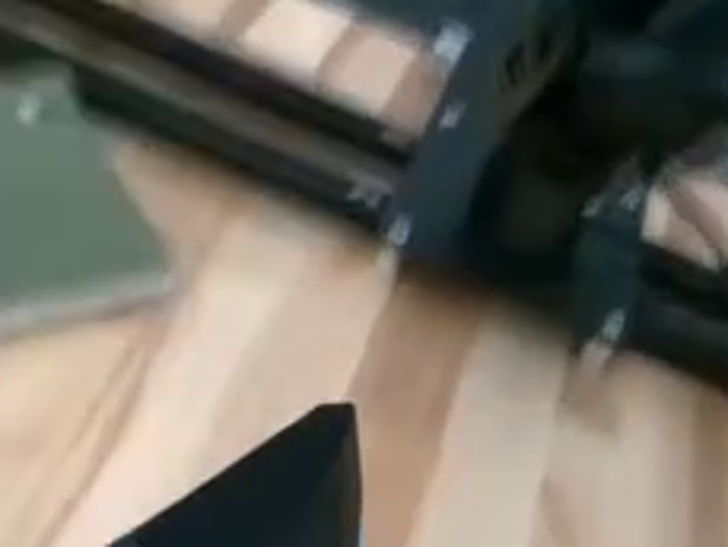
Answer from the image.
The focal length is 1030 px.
- Estimate the distance from the camera to pixel (x=459, y=201).
- Around 48.7 centimetres
- Based on this photo, what's the distance between pixel (x=481, y=459) and pixel (x=459, y=201)?
- Around 12.9 centimetres
- Is pixel (x=144, y=173) out past 30 centimetres from the camera? Answer yes or no.
- Yes
